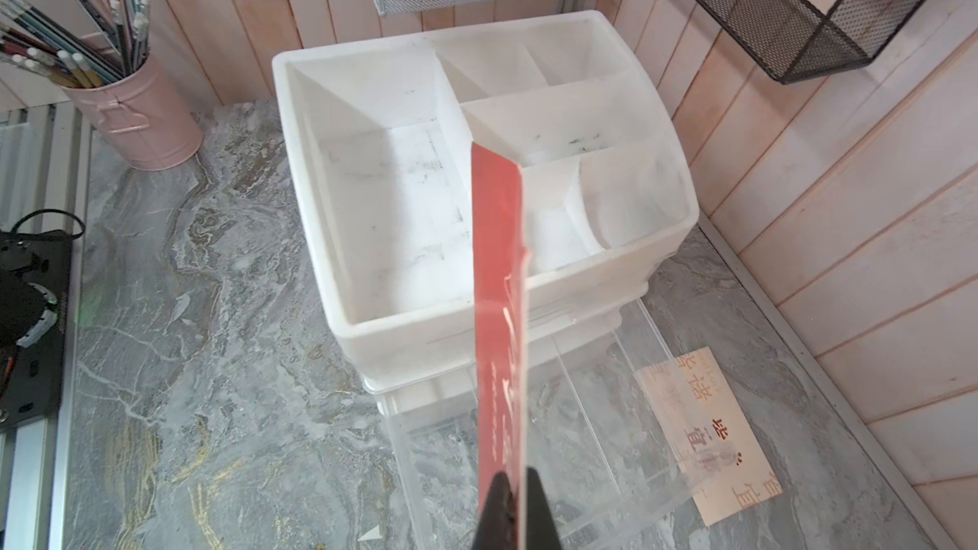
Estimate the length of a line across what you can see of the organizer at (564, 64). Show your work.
Real span ≈ 24.4 cm
Edge pixels: (305, 230), (674, 131)
Span in pixels = √((674 - 305)² + (230 - 131)²) = 382 px
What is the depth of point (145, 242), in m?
0.477
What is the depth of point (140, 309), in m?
0.438
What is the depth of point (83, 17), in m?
0.469
